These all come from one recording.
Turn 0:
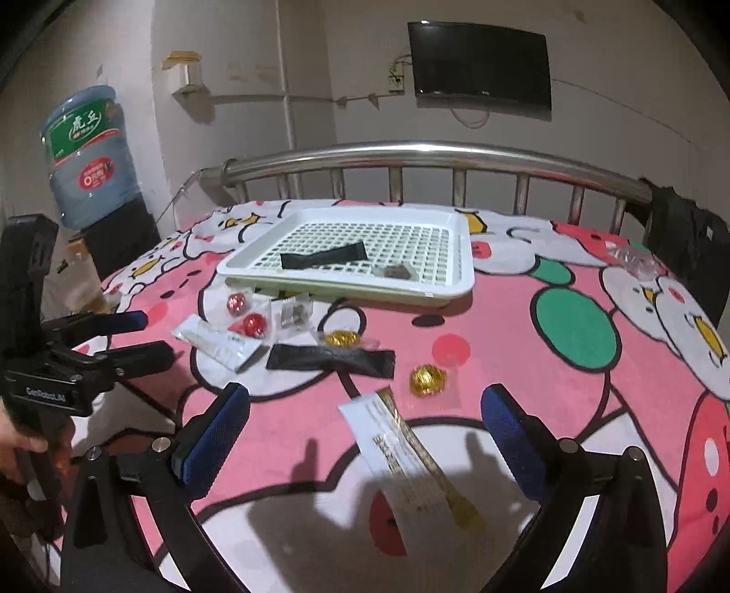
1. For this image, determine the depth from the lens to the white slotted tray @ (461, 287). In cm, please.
25.5 cm
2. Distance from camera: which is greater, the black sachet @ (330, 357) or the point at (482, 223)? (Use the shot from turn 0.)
the point at (482, 223)
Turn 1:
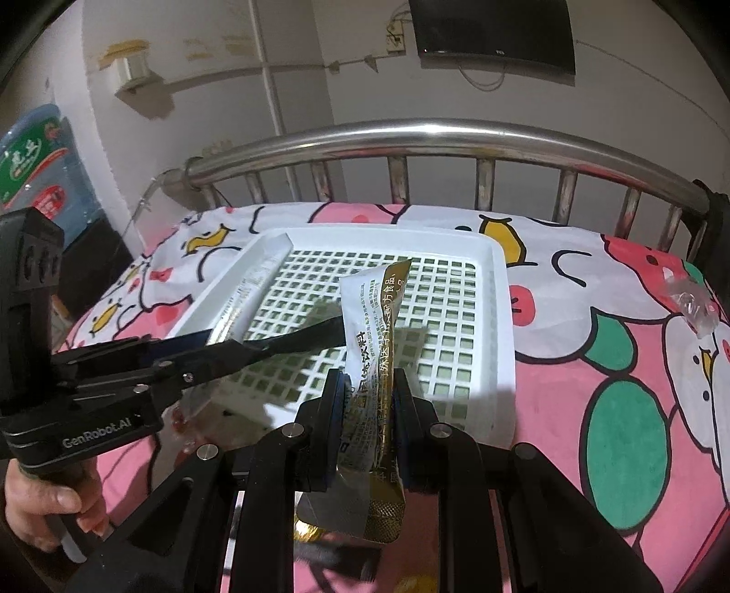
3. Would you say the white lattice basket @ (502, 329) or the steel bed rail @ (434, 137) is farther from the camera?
the steel bed rail
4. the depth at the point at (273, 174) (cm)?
95.0 cm
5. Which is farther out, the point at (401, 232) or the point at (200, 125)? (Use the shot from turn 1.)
the point at (200, 125)
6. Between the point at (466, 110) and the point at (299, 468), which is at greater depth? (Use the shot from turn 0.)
the point at (466, 110)
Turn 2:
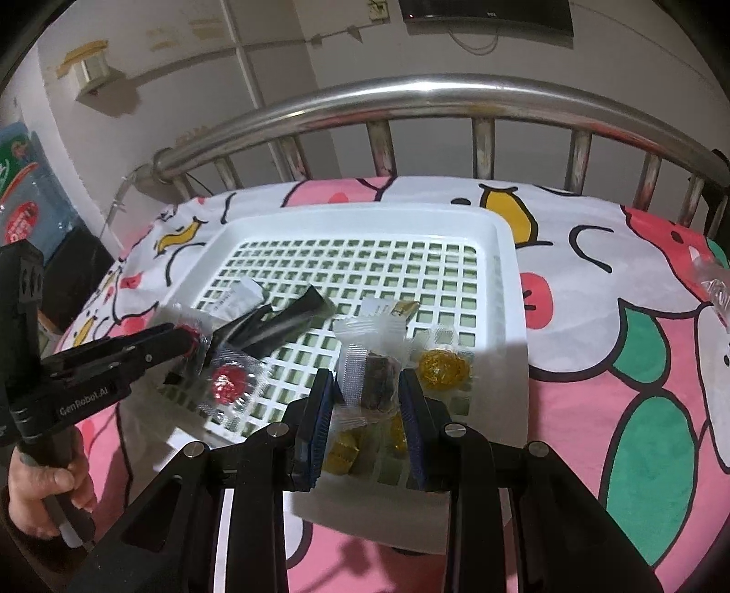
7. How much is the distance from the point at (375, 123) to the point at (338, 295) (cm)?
24.7 cm
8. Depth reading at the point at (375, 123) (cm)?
31.0 cm
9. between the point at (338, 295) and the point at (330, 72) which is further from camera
the point at (330, 72)
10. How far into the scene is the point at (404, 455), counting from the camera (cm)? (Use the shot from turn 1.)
7.5 cm
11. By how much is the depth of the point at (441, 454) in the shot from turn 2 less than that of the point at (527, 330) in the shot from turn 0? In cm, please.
17.8 cm
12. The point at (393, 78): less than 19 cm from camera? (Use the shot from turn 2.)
nope
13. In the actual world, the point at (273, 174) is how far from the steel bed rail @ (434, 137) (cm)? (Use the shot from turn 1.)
79.5 cm
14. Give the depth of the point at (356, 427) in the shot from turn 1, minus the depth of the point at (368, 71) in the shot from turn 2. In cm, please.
-87.0 cm
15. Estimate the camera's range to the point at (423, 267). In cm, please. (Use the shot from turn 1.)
30.2 cm
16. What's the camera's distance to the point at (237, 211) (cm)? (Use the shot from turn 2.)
39.9 cm
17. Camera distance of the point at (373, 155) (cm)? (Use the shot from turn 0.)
53.4 cm
